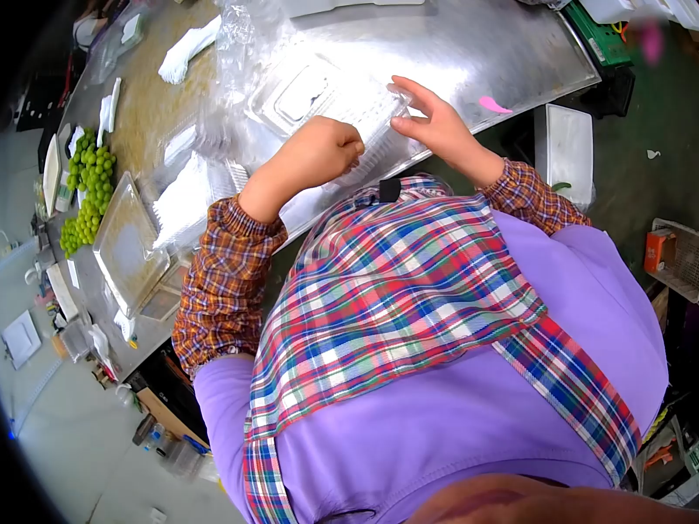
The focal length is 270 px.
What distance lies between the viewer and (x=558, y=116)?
681 millimetres

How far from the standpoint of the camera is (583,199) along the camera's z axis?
737mm

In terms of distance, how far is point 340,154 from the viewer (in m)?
0.26

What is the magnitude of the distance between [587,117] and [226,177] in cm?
123.5

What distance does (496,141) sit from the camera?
982mm

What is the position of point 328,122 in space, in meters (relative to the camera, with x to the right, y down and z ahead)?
(-0.026, -0.144, 0.252)

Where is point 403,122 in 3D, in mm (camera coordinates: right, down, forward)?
(60, -169, 287)

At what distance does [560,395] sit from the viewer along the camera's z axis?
10.3 cm

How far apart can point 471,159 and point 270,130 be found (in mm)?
357

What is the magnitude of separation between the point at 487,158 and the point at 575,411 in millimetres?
284

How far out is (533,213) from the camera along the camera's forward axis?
27.1 centimetres

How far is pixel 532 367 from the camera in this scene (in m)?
0.12

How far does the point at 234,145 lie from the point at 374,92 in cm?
29.7

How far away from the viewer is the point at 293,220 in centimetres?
50.1

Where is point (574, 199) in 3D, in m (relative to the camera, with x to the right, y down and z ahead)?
(0.863, -0.253, 0.745)

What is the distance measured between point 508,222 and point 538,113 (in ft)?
3.23

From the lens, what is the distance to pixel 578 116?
0.64 meters
